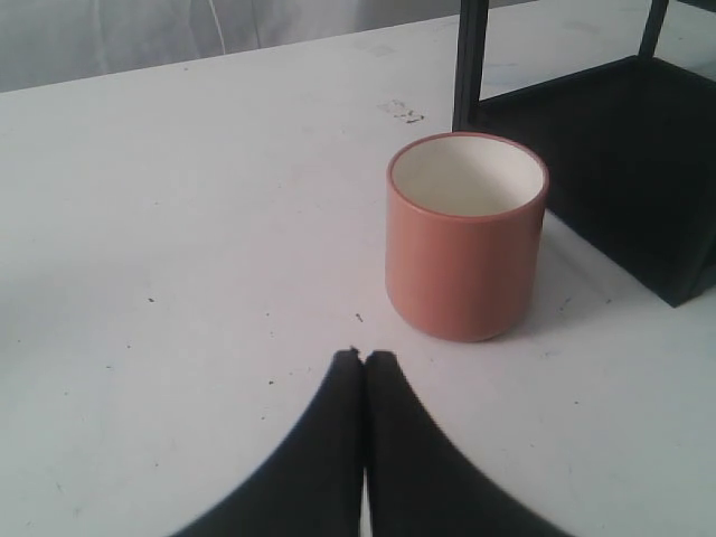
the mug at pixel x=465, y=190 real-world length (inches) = 4.5
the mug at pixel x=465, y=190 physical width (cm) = 7.7
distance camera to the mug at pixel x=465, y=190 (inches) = 12.9
